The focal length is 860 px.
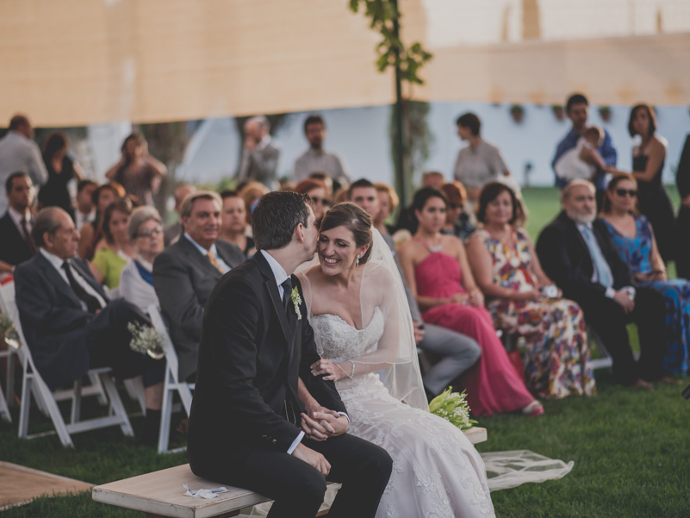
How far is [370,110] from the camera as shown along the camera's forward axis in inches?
751

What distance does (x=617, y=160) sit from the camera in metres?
9.95

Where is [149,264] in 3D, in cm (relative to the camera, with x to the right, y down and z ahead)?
(-148, 4, 645)

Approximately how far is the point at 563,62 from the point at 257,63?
3602 millimetres

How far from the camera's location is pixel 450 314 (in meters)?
6.66

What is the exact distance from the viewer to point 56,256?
6037 millimetres

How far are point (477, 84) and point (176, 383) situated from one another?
5.86 meters

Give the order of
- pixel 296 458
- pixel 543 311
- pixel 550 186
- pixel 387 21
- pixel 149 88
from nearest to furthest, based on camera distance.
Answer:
pixel 296 458, pixel 543 311, pixel 387 21, pixel 149 88, pixel 550 186

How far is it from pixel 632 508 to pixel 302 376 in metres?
1.82

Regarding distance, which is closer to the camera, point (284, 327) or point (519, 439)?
point (284, 327)

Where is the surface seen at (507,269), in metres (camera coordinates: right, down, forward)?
(1.37, 0.09, 7.23)

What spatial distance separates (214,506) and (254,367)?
53cm

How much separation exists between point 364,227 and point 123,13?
6932mm

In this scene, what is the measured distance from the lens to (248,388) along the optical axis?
324cm

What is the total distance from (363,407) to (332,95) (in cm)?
639

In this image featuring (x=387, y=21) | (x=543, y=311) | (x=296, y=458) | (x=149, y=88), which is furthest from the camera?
(x=149, y=88)

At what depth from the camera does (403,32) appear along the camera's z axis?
9476mm

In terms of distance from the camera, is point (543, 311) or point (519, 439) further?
point (543, 311)

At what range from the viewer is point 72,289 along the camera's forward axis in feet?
20.2

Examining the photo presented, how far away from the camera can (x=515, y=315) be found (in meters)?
7.00

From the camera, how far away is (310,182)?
763cm

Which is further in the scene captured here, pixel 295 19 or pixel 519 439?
pixel 295 19

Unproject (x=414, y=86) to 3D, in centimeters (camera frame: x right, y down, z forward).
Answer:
(83, -206, 1024)
